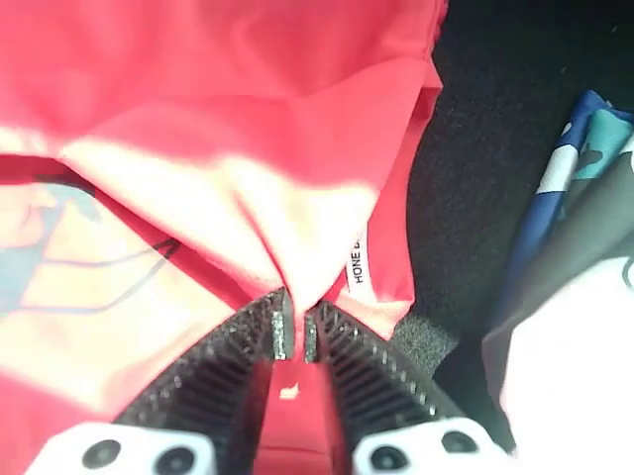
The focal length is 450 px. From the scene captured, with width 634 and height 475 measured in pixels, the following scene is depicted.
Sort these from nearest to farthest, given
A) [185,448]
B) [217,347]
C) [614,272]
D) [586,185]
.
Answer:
1. [185,448]
2. [217,347]
3. [614,272]
4. [586,185]

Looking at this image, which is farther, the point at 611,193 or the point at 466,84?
the point at 466,84

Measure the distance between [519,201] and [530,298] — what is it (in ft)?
0.22

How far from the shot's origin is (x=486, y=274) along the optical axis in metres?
0.21

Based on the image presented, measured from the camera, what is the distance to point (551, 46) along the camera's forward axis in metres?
0.21

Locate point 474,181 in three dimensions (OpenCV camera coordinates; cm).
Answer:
(7.5, -2.3, 21.0)

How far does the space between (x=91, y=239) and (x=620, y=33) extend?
0.828 ft

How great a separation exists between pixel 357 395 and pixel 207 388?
0.03 meters

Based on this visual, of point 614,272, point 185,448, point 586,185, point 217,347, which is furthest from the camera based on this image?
point 586,185

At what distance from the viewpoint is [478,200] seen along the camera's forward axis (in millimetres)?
211

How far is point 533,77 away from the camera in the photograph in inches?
8.18

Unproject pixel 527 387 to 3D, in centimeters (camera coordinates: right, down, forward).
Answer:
(6.7, 4.9, 14.2)

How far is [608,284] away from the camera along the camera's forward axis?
138mm

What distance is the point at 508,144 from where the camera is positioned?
210 mm

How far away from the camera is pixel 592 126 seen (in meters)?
0.20

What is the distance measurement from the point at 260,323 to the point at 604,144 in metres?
0.17

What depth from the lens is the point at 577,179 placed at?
0.635 feet

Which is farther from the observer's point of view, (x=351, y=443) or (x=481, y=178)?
(x=481, y=178)

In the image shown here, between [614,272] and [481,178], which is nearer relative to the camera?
[614,272]

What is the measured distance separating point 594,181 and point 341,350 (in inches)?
5.49

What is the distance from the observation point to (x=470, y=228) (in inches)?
8.33

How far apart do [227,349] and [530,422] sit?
0.10 meters

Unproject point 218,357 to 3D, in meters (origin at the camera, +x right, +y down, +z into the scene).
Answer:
(-0.021, 0.029, 0.102)
